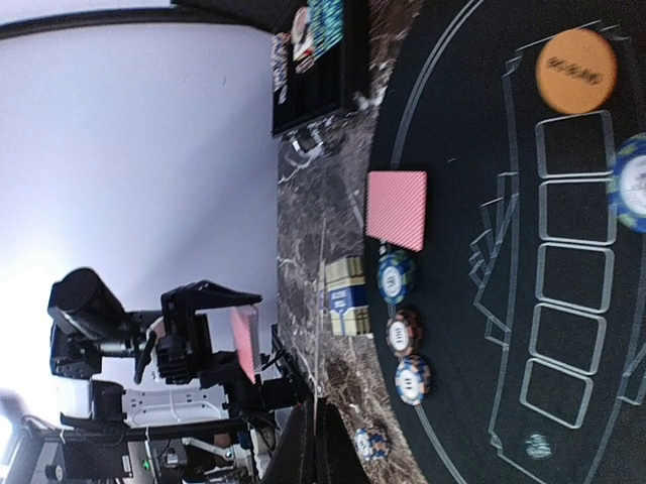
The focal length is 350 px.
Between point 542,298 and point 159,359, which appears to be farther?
point 159,359

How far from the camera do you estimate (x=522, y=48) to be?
0.534 feet

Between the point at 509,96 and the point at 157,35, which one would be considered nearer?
the point at 509,96

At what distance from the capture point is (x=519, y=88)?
0.172 meters

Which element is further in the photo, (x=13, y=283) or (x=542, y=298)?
(x=13, y=283)

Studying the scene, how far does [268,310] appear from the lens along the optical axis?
80.9 centimetres

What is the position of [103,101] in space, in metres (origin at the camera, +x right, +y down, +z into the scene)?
(-0.439, -0.295, 0.589)

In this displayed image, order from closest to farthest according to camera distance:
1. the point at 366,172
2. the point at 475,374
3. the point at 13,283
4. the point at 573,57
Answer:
the point at 573,57, the point at 475,374, the point at 366,172, the point at 13,283

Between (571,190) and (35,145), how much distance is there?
0.849 meters

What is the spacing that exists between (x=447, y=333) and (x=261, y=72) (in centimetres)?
66.8

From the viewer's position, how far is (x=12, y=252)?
0.563 meters

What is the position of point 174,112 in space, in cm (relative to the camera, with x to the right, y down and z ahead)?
(-29.3, -27.3, 65.0)

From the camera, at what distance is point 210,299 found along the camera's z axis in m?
0.337

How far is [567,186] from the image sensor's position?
5.95 inches

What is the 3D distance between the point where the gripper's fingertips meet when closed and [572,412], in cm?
16.3

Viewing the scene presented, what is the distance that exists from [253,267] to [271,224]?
0.105m

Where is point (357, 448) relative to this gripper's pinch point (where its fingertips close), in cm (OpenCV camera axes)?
(5.2, 19.4, 26.7)

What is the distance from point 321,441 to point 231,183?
0.695 m

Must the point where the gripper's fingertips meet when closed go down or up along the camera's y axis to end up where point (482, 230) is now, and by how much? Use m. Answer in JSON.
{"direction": "up", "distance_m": 0.060}

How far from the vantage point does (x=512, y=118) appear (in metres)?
0.182

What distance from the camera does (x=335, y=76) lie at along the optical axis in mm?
366

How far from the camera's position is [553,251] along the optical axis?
16.3 centimetres

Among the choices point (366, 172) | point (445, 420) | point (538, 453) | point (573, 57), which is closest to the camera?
point (573, 57)

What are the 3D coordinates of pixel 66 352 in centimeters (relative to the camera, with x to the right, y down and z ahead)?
(-28.7, 12.7, 31.6)

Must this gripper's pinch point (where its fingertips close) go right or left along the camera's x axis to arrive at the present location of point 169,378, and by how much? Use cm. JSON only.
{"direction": "left", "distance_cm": 12.2}

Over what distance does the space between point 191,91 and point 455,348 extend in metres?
0.682

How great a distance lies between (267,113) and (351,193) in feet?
1.365
